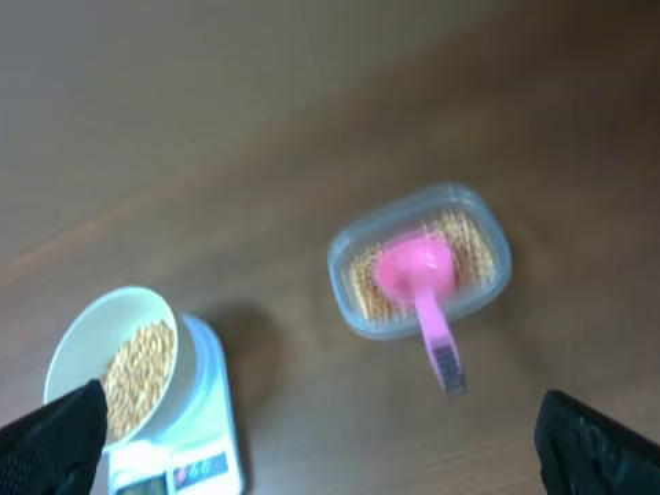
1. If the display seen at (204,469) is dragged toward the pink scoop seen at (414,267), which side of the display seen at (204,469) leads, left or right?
Right.
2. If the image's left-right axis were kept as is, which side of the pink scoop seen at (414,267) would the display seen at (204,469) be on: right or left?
Left.
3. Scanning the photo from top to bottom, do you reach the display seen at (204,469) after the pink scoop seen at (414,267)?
Yes.
